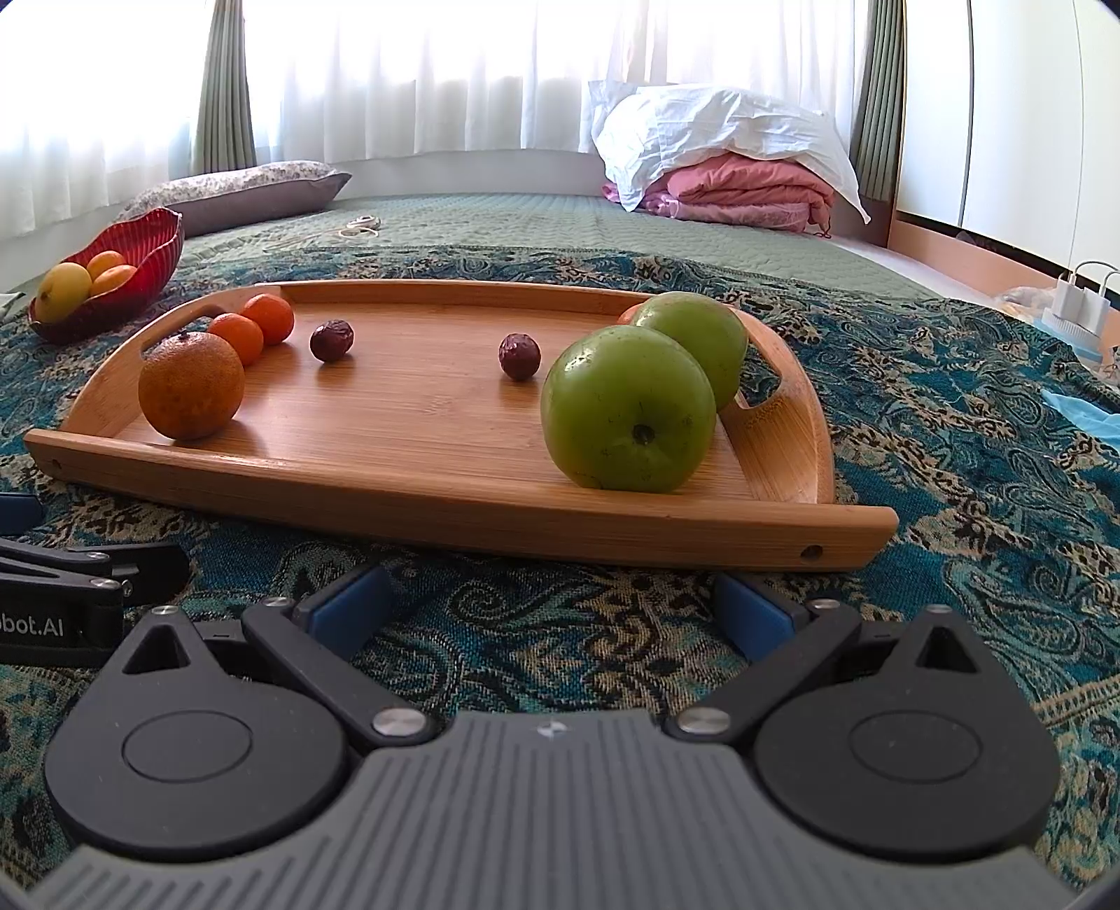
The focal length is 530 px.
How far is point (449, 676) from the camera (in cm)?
12.4
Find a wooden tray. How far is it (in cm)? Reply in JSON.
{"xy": [410, 440], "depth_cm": 21.1}
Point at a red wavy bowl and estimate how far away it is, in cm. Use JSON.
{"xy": [149, 241], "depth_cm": 46.2}
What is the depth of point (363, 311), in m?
0.356
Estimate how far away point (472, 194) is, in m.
1.570
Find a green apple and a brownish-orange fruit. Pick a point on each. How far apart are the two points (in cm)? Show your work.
Green apple: at (628, 406), depth ≈ 15.4 cm
Brownish-orange fruit: at (192, 377), depth ≈ 17.9 cm
Gap in the image plane ≈ 17.3 cm
Depth gap = 17.9 - 15.4 = 2.5 cm
Straight-line distance = √(gap in the image plane² + depth gap²) = √(17.3² + 2.5²) = 17.5 cm
